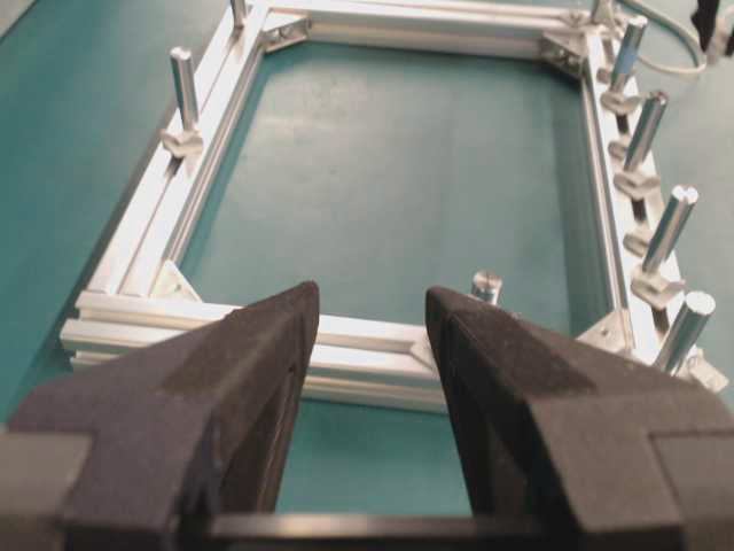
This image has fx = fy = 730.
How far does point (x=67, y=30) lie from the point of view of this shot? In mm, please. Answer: 602 mm
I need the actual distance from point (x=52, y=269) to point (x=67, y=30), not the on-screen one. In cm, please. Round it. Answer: 28 cm
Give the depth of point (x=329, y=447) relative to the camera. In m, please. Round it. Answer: 0.34 m
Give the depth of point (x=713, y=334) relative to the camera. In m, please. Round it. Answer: 0.39 m
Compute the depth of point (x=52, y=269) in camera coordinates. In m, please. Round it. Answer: 0.41 m
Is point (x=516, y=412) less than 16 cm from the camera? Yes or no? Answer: yes
